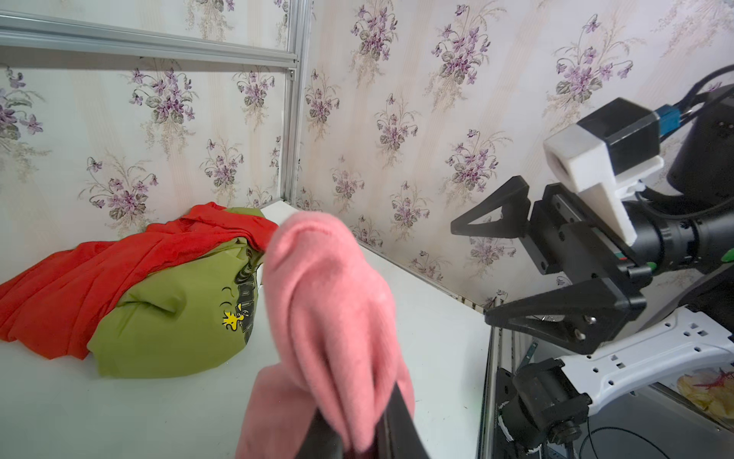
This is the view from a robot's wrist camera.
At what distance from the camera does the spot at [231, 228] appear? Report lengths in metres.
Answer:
0.550 metres.
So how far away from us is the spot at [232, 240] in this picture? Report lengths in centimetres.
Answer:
51.4 centimetres.
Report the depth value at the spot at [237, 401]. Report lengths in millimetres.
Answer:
391 millimetres.
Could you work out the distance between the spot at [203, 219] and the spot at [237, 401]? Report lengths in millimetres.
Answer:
355 millimetres.
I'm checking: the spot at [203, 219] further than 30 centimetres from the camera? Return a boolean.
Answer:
True
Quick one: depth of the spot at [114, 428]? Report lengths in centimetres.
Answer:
33.6 centimetres.
